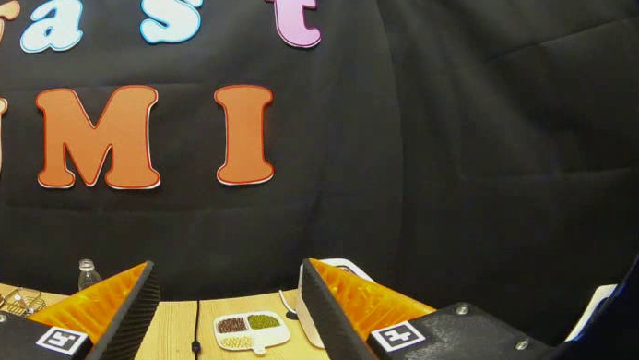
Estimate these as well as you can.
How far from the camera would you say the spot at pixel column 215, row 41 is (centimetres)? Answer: 74 cm
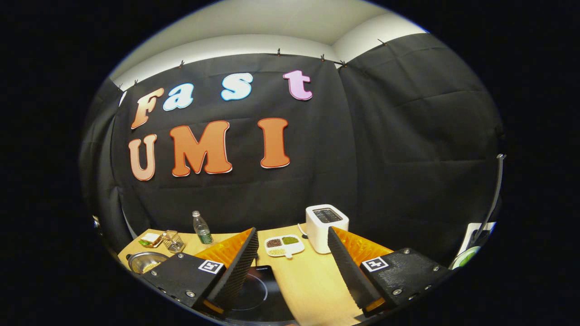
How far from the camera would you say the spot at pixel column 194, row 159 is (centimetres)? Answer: 67 cm
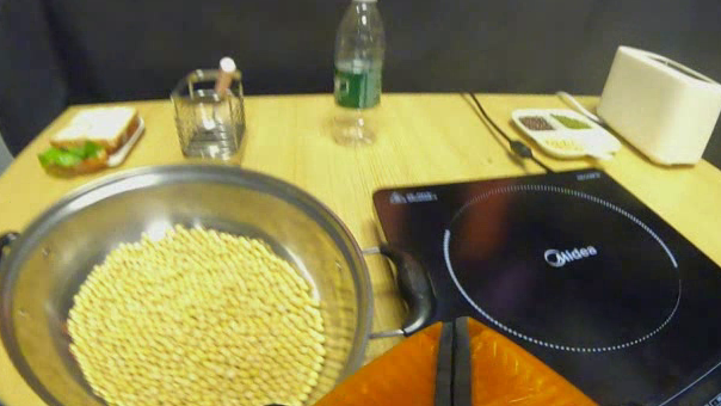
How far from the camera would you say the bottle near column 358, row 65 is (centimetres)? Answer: 43 cm
